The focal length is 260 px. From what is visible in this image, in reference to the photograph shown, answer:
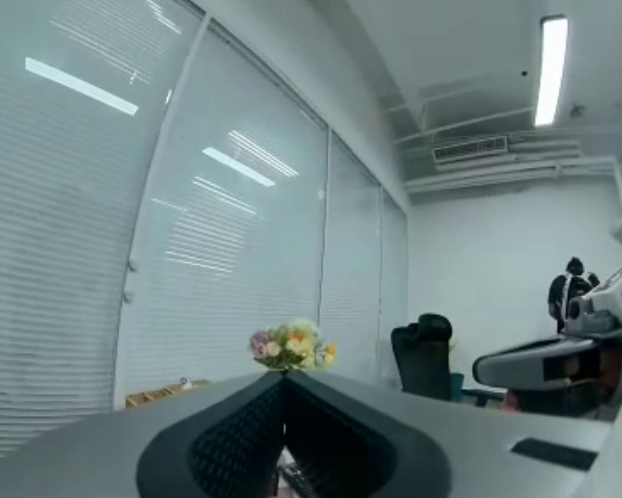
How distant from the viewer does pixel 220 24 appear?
0.953 meters

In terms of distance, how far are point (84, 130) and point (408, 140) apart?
3588 millimetres

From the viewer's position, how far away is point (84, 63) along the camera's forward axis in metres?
0.505

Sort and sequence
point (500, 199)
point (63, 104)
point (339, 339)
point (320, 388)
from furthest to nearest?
point (500, 199) → point (339, 339) → point (63, 104) → point (320, 388)

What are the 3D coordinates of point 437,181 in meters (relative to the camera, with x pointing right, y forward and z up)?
(1.684, 3.218, 0.894)

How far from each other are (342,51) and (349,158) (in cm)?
115.2

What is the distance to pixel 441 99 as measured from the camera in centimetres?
259.7

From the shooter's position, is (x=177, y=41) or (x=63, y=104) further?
(x=177, y=41)

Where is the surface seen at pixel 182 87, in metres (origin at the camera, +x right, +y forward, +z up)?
(-0.475, 0.810, 0.622)

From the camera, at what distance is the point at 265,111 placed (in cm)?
121.7

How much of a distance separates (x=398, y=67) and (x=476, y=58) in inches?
31.24

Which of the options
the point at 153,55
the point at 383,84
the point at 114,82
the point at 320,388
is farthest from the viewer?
the point at 383,84

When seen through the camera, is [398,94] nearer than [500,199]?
Yes

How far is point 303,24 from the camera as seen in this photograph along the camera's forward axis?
158.2 centimetres

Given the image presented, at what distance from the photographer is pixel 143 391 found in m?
0.649

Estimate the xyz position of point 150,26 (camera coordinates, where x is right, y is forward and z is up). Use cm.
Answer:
(-58.5, 67.7, 85.8)

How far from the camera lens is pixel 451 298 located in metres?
3.150

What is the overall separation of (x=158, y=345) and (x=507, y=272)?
12.127ft

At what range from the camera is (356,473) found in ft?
0.206

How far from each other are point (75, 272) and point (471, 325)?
3.714 m

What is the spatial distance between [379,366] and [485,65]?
3.198m

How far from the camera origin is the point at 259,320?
1.099 meters

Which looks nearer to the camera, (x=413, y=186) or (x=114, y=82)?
(x=114, y=82)
